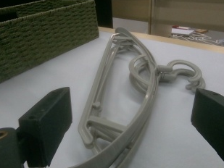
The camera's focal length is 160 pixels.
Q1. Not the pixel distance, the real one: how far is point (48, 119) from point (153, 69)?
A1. 27.2 centimeters

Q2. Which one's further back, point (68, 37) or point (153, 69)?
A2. point (68, 37)

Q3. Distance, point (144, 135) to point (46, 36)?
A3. 34.8 centimeters

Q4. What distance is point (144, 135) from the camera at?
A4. 21.5 centimeters

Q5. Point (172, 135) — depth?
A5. 21.0 centimeters

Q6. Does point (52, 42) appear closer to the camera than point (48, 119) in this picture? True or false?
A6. false

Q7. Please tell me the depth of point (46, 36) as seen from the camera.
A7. 41.1 centimeters

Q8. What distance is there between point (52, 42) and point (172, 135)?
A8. 37.3 centimeters

